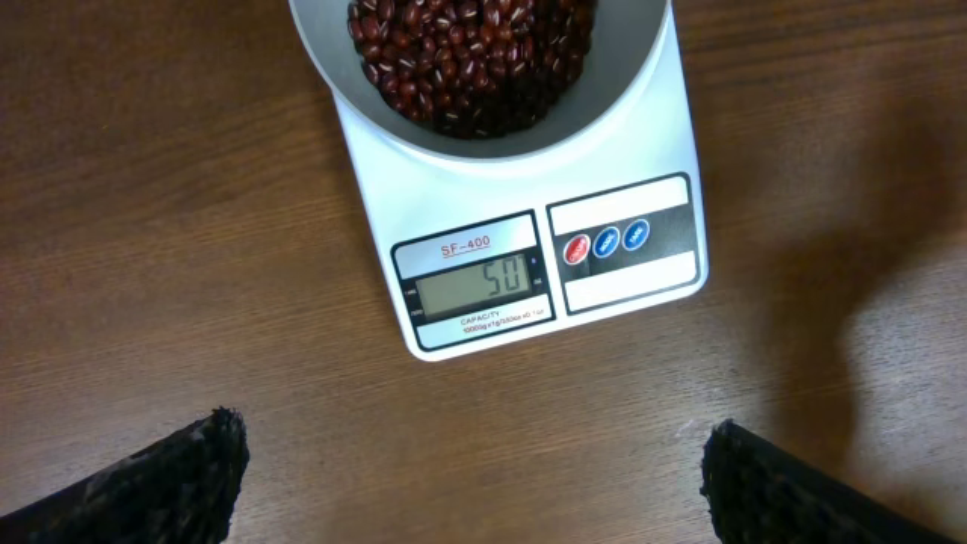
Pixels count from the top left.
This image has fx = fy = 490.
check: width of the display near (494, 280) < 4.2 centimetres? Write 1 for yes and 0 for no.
1
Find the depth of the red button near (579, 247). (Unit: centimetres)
Roughly 23.1 centimetres from the viewpoint.
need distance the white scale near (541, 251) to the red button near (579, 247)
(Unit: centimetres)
Around 1.8 centimetres, point to point.
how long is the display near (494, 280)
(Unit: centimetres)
Best guess, 5.1 centimetres.
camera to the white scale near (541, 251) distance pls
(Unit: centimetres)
I'd say 23.0 centimetres.
